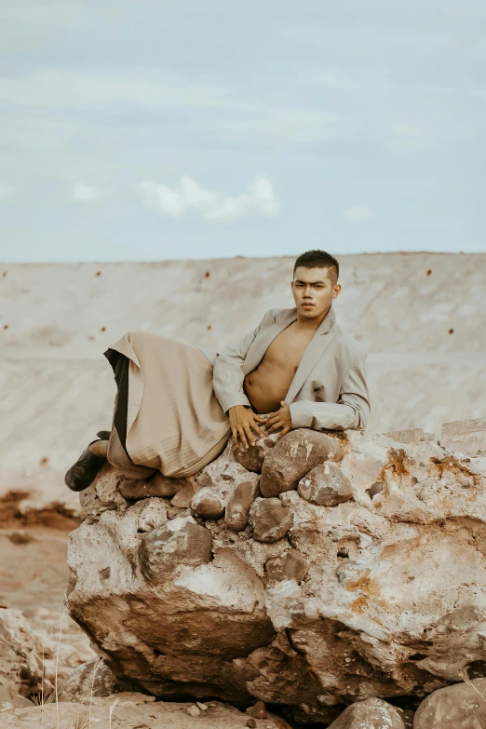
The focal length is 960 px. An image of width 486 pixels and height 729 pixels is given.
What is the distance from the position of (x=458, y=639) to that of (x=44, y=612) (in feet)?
15.4

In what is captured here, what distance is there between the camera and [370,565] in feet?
14.0

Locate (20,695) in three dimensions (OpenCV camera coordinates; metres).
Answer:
(-1.36, 2.02, 5.88)

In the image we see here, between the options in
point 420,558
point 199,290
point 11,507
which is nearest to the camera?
point 420,558

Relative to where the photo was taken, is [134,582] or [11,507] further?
[11,507]

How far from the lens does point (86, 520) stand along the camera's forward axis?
5039 mm

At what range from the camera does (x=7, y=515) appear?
10.8 metres

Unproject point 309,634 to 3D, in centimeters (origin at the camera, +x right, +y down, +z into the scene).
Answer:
(30, 120, 430)

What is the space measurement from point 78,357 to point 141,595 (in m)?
8.51

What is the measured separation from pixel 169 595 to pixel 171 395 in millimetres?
953

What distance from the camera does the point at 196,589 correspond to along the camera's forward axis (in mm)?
4383

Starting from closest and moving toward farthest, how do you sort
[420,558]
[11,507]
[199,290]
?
1. [420,558]
2. [11,507]
3. [199,290]

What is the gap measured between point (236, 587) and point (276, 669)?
0.49 m

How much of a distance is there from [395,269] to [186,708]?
8.69 metres

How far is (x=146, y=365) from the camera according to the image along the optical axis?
4715 millimetres

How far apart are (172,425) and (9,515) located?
668cm

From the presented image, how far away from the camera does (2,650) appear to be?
6.39 m

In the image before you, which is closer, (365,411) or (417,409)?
(365,411)

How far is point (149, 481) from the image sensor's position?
4.82m

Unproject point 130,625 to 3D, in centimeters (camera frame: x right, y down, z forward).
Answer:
(-55, 128, 474)

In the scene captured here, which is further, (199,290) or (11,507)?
(199,290)

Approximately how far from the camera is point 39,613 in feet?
26.0

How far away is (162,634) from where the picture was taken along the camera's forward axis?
4.69m
